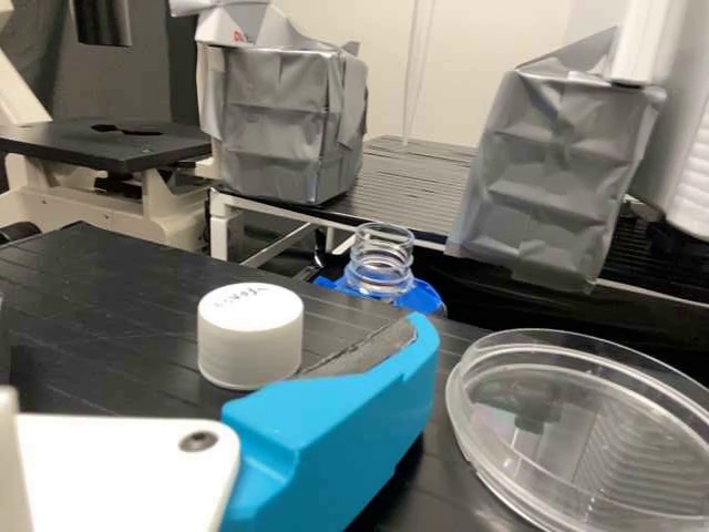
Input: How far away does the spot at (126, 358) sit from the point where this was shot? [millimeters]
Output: Roughly 189 millimeters
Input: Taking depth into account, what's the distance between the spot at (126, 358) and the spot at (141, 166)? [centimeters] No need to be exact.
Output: Roughly 25 centimeters
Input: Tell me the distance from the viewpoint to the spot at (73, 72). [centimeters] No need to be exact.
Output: Roughly 90 centimeters
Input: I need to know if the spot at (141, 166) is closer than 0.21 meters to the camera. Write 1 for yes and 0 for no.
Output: 0
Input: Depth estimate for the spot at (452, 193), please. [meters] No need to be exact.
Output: Roughly 0.49 meters
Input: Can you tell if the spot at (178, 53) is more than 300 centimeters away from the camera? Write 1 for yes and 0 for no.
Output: 0
